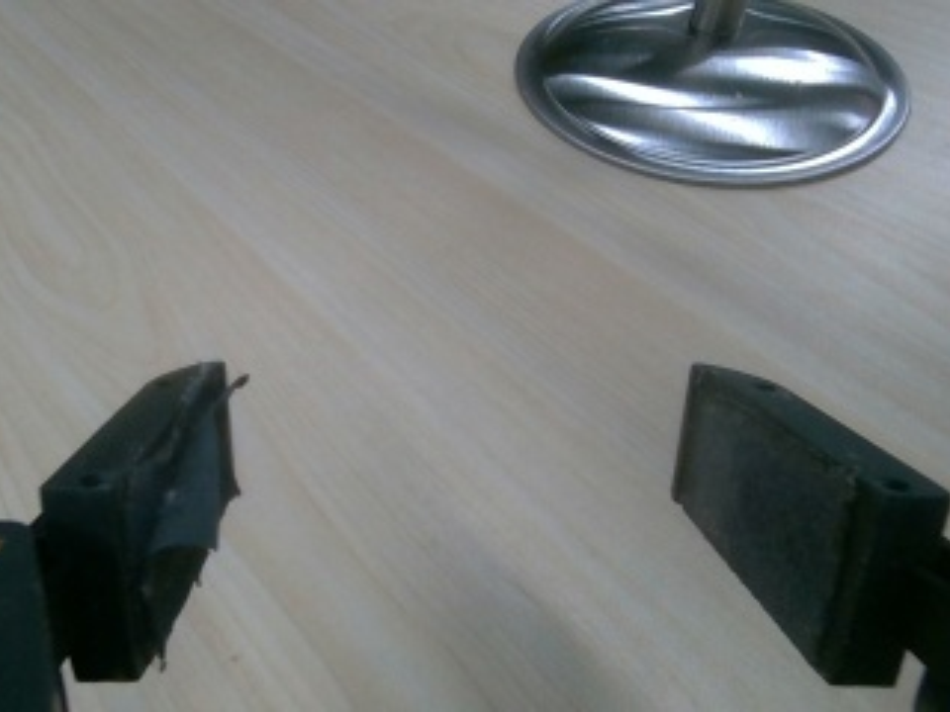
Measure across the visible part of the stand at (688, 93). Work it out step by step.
Real span: about 14.2 cm
Edges: (521, 93), (906, 93)
Span in the image = 906 - 521 = 385 px
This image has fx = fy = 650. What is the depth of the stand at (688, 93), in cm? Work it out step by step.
Distance from the camera = focal length * real span / span in the image = 650 * 14.2 / 385 = 24.0 cm
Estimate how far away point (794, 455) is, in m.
0.076
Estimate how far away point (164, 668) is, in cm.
13.9
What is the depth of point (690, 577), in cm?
14.3
